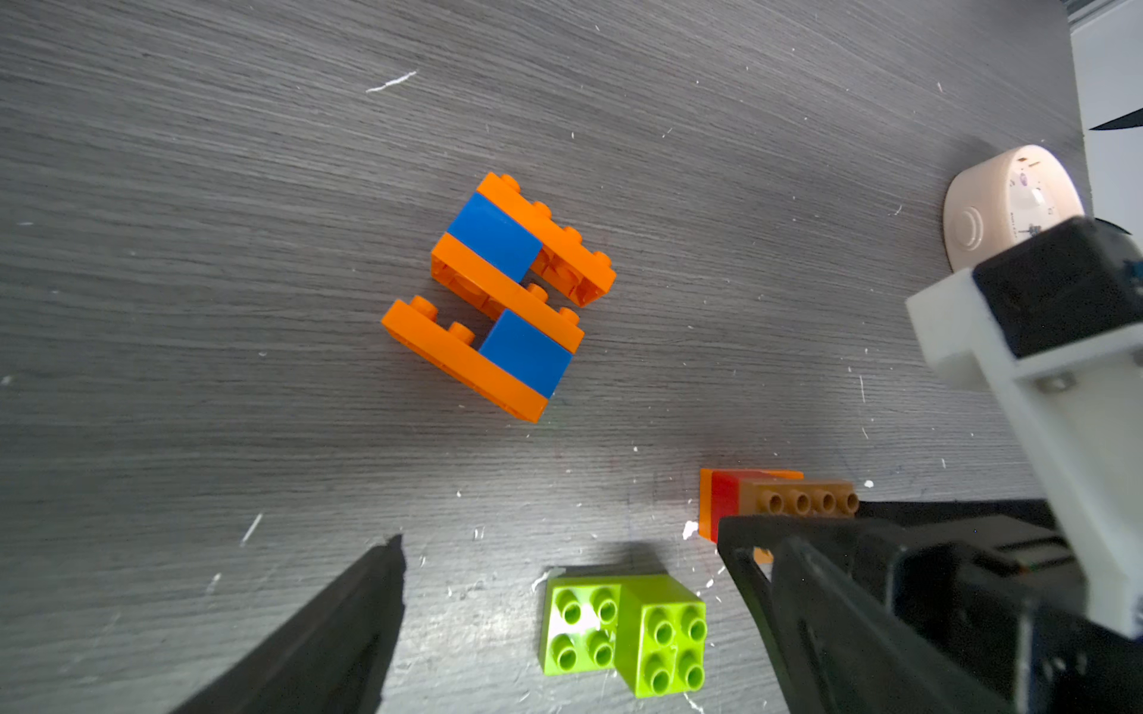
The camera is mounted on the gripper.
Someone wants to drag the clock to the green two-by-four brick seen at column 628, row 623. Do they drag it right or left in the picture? Left
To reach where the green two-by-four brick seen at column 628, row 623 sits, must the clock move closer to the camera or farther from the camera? Closer
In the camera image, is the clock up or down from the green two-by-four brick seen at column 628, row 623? Up
